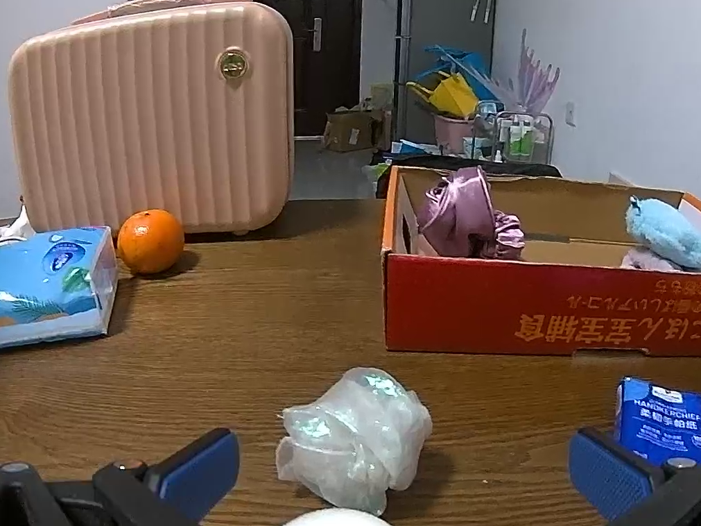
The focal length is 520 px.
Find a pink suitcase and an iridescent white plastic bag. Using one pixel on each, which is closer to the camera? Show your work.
Pink suitcase: at (156, 102), depth ≈ 42.4 cm
Iridescent white plastic bag: at (352, 447), depth ≈ 20.6 cm
Comparison: 20.6 < 42.4
Closer: iridescent white plastic bag
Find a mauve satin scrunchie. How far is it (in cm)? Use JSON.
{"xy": [456, 218], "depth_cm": 36.8}
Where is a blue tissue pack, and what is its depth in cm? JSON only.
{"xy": [48, 287], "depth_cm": 31.2}
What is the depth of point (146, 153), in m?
0.45
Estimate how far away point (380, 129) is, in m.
4.18
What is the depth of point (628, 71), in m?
1.39
